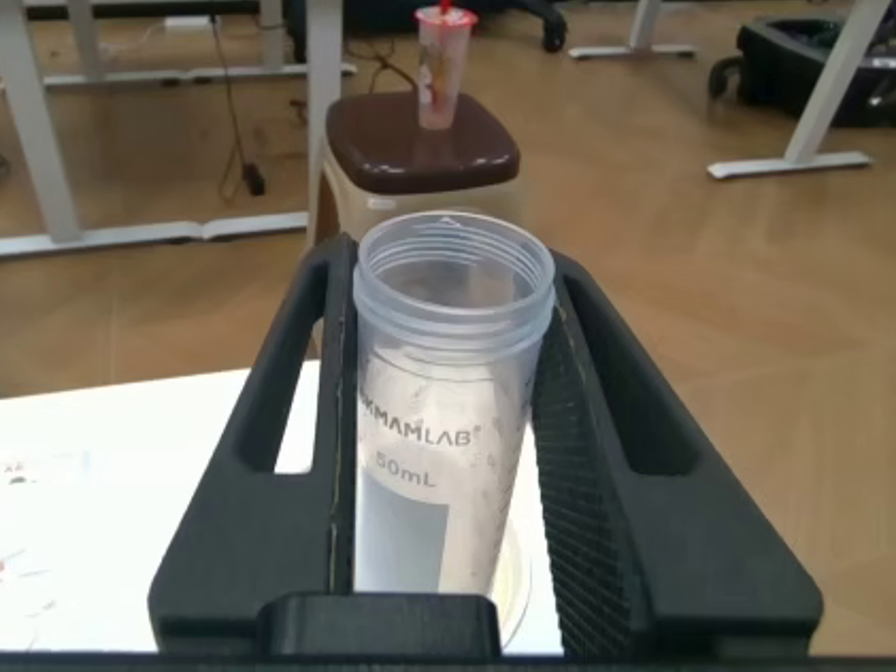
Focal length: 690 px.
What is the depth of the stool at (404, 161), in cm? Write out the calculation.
Actual span: about 30.9 cm
Endpoints: (324, 169), (517, 151)
Span in the image = sqrt((517 - 324)^2 + (169 - 151)^2) = 194 px
Distance from the camera = focal length * actual span / span in the image = 690 * 30.9 / 194 = 109.9 cm
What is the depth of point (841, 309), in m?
1.569
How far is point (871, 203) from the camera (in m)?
1.939
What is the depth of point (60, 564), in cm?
22.2
